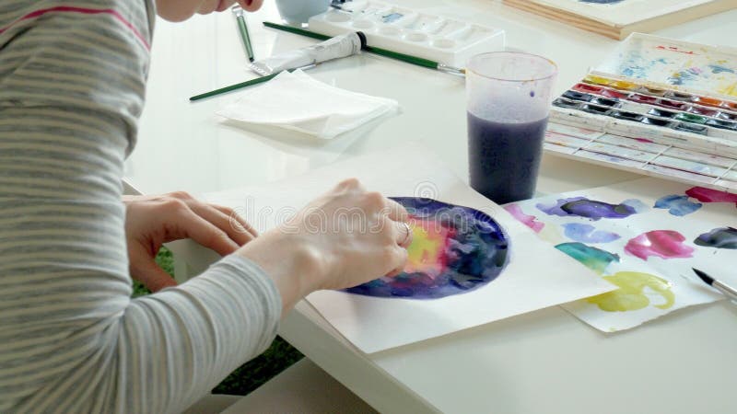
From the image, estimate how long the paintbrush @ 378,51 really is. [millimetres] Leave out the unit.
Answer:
204
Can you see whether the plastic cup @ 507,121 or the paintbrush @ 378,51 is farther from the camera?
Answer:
paintbrush
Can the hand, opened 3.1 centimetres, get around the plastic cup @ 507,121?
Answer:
No.
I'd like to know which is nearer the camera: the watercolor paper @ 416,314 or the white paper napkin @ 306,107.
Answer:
watercolor paper
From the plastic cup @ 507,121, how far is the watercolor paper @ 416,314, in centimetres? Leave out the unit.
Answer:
19.3
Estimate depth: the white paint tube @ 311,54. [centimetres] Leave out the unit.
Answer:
126.2
